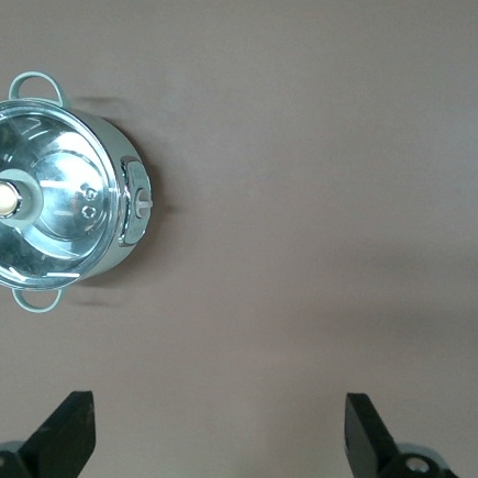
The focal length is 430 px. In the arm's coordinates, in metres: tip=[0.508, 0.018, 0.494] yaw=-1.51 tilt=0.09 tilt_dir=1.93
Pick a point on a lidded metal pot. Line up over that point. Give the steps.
Lidded metal pot: at (41, 196)
Going straight down, the gripper lands at: (266, 258)
Offset right in the image ~ -0.261 m
Offset up in the image ~ 0.099 m
Image right, in the arm's axes = (cos(yaw), sin(yaw)) = (cos(-1.51), sin(-1.51)) = (0.061, -0.998)
Image up, in the arm's axes = (-sin(yaw), cos(yaw)) = (0.998, 0.061)
Move = offset right * image right + offset up * image up = -0.261 * (0.061, -0.998) + 0.099 * (0.998, 0.061) = (0.083, 0.267) m
Target = tip + move = (0.508, 0.018) + (0.083, 0.267) = (0.591, 0.285) m
Distance to move = sqrt(0.083**2 + 0.267**2) = 0.280 m
Already lined up (within 0.02 m)? 0.280 >= 0.02, so no
